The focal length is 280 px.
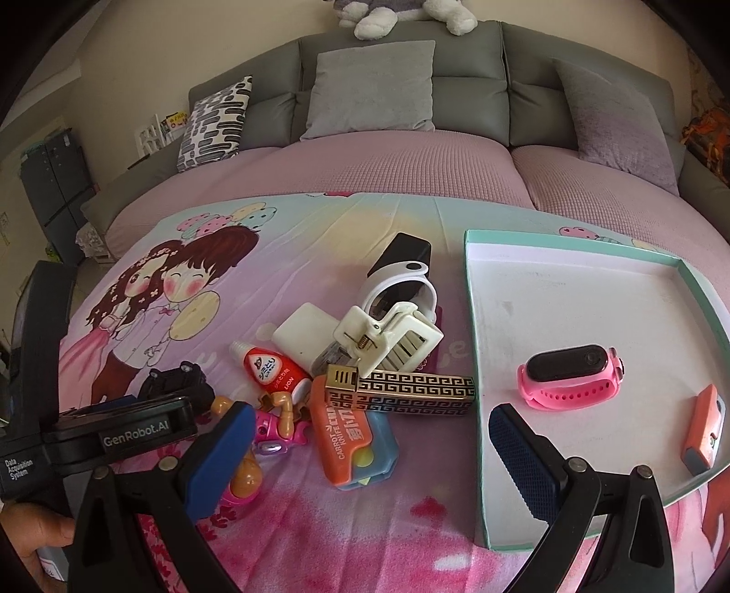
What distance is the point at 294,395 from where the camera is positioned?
0.164 metres

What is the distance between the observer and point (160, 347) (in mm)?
224

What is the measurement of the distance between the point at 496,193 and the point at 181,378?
0.462m

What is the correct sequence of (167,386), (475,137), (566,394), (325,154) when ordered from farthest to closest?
(475,137) > (325,154) > (167,386) > (566,394)

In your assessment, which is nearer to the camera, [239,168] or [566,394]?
[566,394]

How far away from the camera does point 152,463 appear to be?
0.144m

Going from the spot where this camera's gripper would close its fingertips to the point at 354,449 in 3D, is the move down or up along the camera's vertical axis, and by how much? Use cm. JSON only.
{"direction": "down", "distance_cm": 2.9}

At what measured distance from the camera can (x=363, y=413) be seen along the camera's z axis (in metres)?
0.150

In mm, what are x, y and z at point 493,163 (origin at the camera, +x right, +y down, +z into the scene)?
(246, -317, 457)

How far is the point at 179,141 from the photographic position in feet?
3.353

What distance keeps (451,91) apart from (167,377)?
3.181 feet

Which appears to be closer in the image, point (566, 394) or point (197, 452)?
point (197, 452)

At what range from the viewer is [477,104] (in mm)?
626

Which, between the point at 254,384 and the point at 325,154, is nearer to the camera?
the point at 254,384

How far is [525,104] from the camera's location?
1.889 ft

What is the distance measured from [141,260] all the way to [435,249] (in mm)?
452

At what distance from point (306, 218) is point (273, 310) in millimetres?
156

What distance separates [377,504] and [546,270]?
0.232 m

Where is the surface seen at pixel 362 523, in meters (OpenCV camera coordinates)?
(-0.004, 0.106, 0.121)

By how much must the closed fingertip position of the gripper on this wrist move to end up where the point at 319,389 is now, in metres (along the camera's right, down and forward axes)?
(-0.031, 0.003, 0.032)

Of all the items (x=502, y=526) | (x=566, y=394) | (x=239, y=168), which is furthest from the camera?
(x=239, y=168)

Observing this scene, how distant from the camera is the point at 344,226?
1.000 ft

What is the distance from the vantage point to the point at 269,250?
0.967 feet

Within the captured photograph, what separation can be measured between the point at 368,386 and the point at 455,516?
0.280ft

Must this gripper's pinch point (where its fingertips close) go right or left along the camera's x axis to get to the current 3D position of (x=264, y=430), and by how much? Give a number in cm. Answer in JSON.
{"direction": "left", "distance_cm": 6.1}

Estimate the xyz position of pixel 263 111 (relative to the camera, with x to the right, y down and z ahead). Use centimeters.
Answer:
(-42.8, -84.7, 83.5)

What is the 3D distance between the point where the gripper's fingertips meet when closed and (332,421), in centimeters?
3.3
